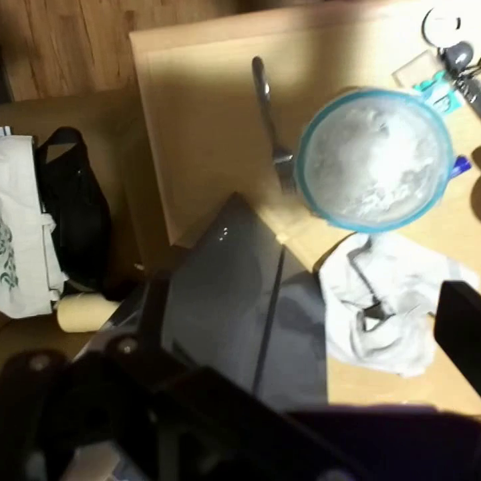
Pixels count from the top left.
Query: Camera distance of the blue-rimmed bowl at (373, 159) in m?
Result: 0.534 meters
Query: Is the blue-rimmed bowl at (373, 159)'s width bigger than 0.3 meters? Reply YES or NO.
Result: NO
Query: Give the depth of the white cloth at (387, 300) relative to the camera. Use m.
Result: 0.624 meters
